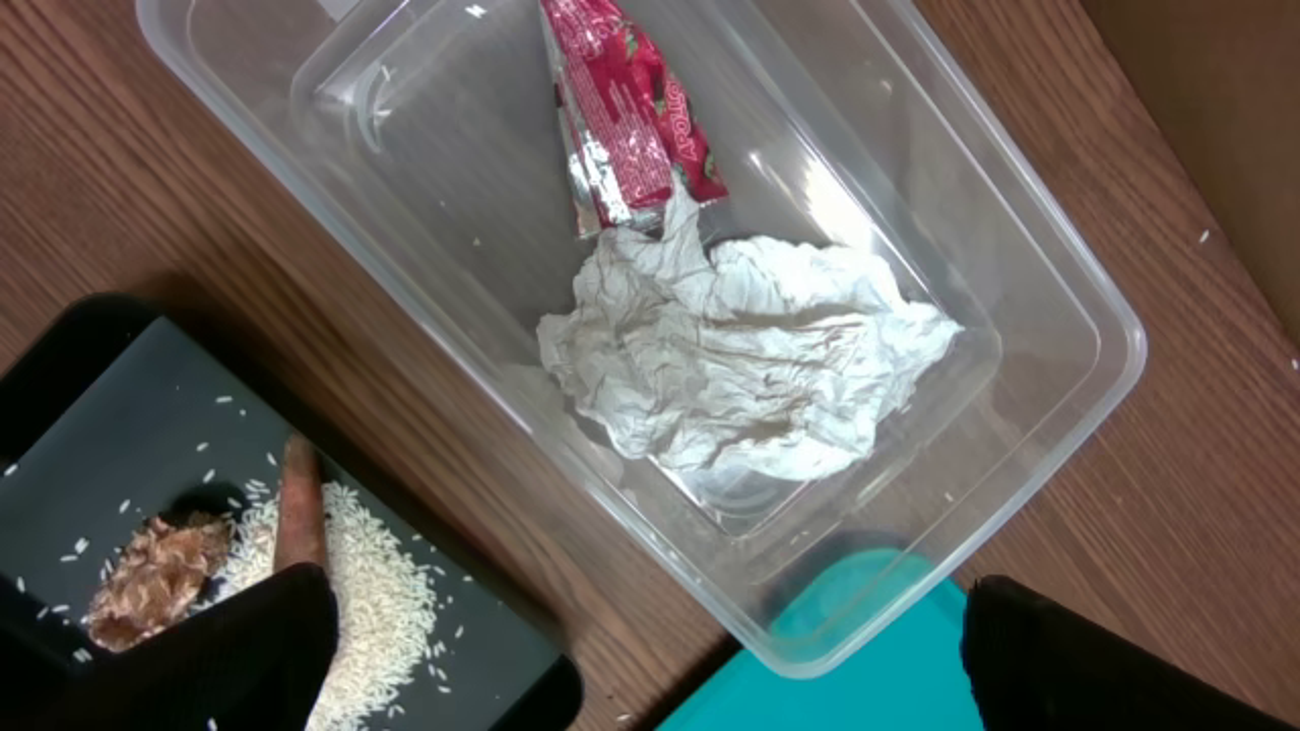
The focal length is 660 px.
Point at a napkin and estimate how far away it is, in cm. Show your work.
Pixel: (740, 376)
Edge pixels: (597, 241), (873, 449)
Size in the image = sqrt((873 - 597)^2 + (449 - 241)^2) = 346 px
Real size: about 15.6 cm
Depth = focal length * real size / size in the image = 660 * 15.6 / 346 = 29.8 cm
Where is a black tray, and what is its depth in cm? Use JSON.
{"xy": [122, 407], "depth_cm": 29.2}
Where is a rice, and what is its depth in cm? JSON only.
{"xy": [376, 589], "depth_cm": 31.7}
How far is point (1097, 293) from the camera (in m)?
0.235
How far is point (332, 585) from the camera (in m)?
0.313
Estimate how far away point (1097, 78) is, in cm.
33.5
